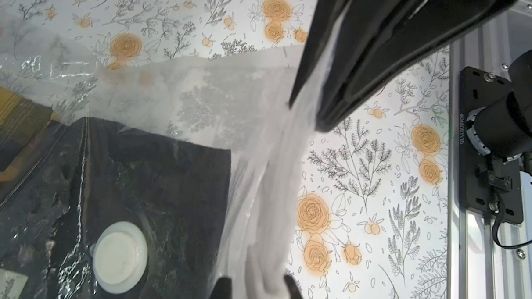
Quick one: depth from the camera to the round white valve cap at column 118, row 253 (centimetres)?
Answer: The depth is 25.3 cm.
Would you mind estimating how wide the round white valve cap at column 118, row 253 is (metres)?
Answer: My estimate is 0.045 m.
